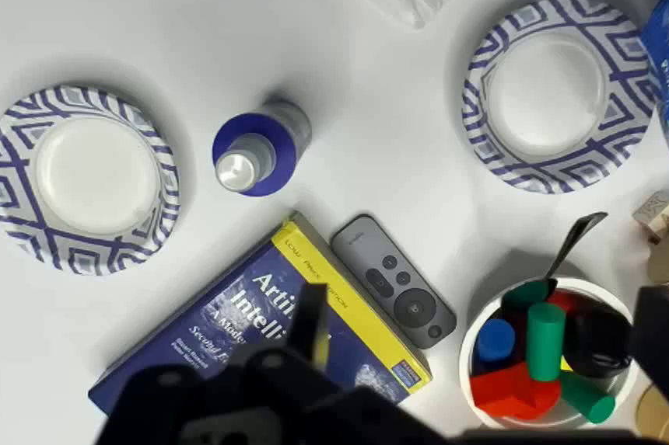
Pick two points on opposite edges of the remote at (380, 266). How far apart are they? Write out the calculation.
Actual size ≈ 13.9 cm
Endpoints: (346, 226), (442, 338)
Size in pixels = √((442 - 346)² + (338 - 226)²) = 148 px
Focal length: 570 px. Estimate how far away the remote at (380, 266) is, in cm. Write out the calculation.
Distance from the camera = focal length · actual size / size in pixels = 570 · 13.9 / 148 = 53.5 cm
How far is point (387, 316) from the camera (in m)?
0.509
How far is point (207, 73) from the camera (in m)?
0.461
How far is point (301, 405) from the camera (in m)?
0.099
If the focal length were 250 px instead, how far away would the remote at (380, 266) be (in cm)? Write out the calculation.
Distance from the camera = focal length · actual size / size in pixels = 250 · 13.9 / 148 = 23.5 cm
